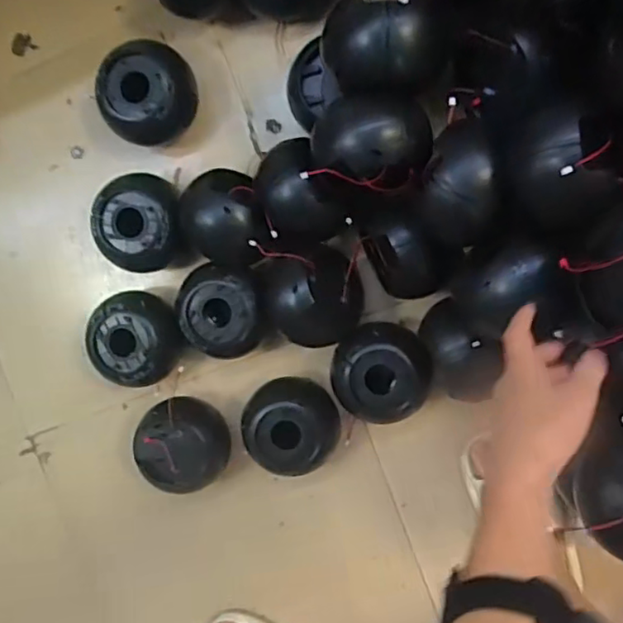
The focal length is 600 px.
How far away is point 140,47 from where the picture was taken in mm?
751

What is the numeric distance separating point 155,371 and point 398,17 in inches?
20.33

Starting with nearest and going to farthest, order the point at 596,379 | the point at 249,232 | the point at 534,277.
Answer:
1. the point at 596,379
2. the point at 534,277
3. the point at 249,232

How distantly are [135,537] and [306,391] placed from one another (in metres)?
0.382

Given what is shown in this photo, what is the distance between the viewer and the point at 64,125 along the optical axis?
0.854m

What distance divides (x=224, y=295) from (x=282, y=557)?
0.417 m

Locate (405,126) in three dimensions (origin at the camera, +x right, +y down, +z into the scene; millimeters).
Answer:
(95, -188, 614)

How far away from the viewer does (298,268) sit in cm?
73.2

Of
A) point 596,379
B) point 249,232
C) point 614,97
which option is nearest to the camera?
point 596,379

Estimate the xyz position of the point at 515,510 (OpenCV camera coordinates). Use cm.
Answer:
(12.2, 11.9, 36.1)

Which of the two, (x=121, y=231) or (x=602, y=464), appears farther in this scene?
(x=121, y=231)

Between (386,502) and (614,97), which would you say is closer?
(614,97)

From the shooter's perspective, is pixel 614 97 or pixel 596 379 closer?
pixel 596 379

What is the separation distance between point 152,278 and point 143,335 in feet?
0.334

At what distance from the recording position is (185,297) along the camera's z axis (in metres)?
0.793

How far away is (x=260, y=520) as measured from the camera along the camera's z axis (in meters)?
0.892

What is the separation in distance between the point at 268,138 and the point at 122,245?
0.245 m

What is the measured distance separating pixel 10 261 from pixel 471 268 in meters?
0.676

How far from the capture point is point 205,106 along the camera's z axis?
82.3cm

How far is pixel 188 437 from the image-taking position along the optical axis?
80.1 centimetres

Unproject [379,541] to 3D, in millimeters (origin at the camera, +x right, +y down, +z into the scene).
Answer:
(98, 332, 871)

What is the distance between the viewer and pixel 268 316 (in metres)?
0.760

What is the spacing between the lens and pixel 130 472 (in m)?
0.902
